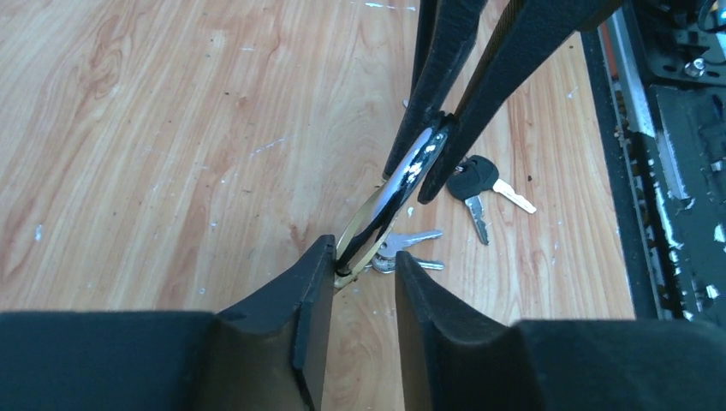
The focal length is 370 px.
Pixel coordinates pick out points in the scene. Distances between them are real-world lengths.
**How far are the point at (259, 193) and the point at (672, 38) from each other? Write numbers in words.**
thirty-six centimetres

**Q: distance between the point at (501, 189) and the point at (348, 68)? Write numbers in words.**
fourteen centimetres

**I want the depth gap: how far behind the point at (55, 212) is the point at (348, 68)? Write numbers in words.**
six centimetres

